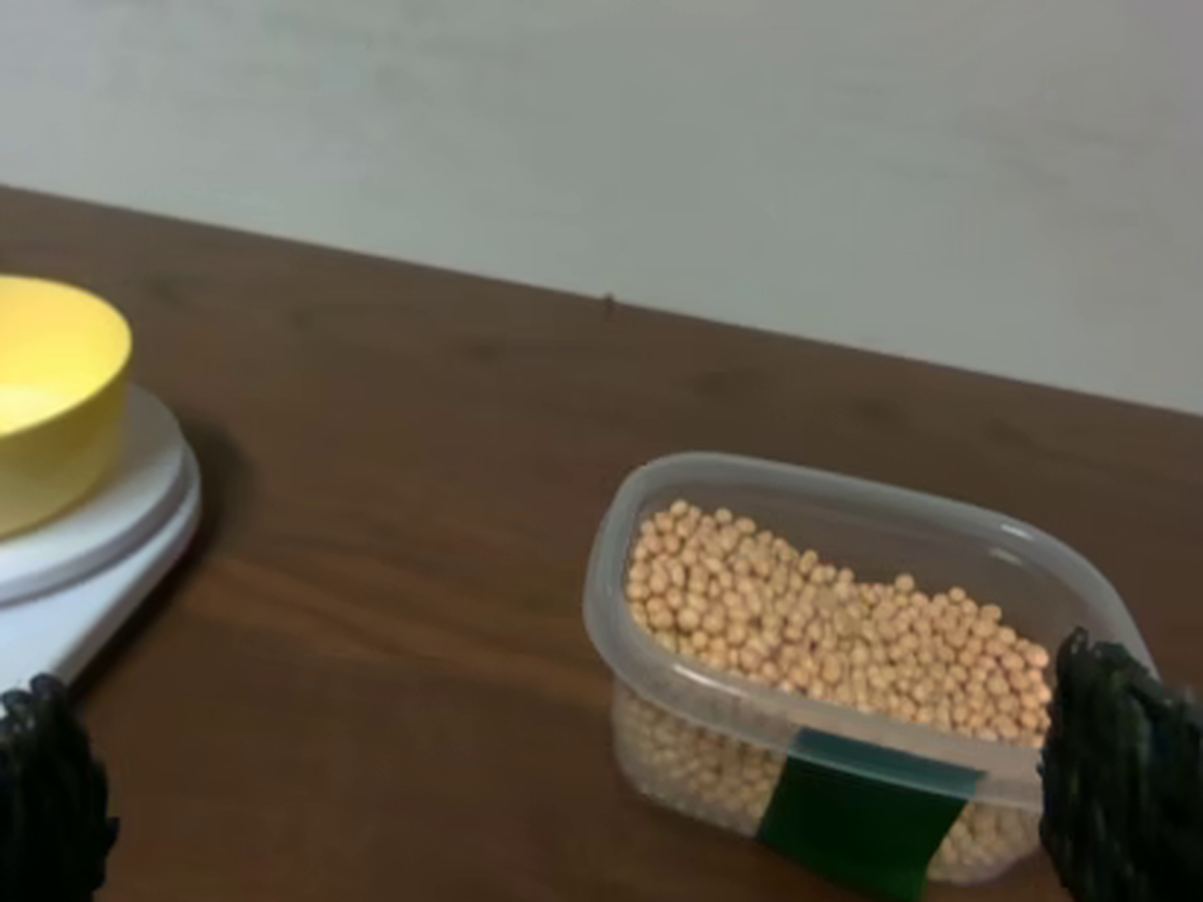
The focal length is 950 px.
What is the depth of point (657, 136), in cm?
55.6
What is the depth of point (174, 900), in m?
0.249
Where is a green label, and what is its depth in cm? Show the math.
Position in the image: (850, 824)
Endpoints: (781, 779), (940, 839)
Size in pixels = √((940 - 781)² + (839 - 779)²) = 170 px
True size ≈ 4.4 cm
Depth = focal length · true size / size in pixels = 950 · 4.4 / 170 = 24.6 cm
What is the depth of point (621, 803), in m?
0.291
